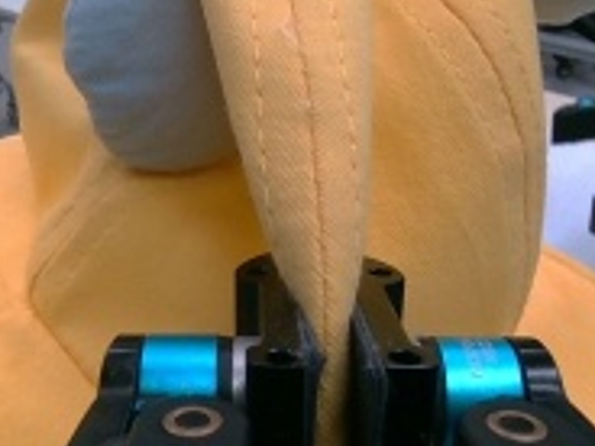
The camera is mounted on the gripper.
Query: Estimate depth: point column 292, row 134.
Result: 9.9 cm
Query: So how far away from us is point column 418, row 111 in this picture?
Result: 14.6 cm
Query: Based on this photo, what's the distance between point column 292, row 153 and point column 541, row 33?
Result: 235.1 cm
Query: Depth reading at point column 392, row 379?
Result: 8.1 cm
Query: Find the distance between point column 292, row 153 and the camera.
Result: 9.9 cm
